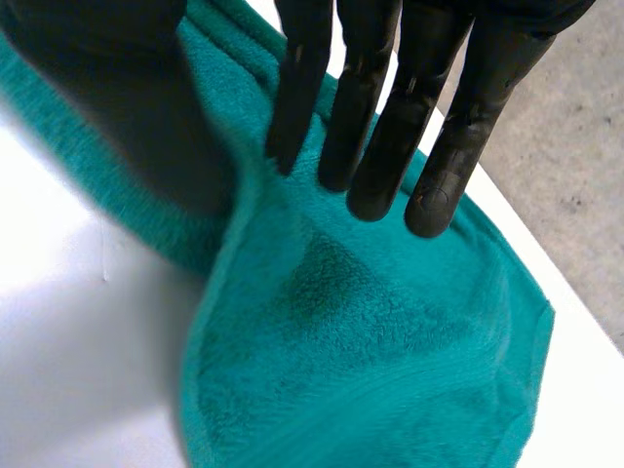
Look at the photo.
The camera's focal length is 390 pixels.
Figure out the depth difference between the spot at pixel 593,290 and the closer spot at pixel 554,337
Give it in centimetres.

Roughly 15.3 cm

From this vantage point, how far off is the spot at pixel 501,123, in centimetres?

Roughly 61.2 cm

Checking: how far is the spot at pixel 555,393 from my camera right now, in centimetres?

Roughly 33.2 cm

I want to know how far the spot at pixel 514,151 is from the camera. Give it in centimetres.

Roughly 60.6 cm

